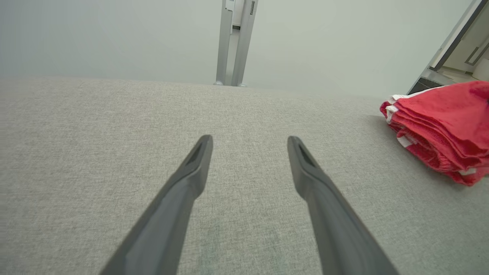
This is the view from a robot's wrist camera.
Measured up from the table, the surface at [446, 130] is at 0.059 m.
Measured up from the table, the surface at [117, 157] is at 0.000 m.
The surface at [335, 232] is 0.104 m above the table.
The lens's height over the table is 0.159 m.
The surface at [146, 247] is 0.096 m above the table.
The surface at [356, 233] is 0.107 m above the table.
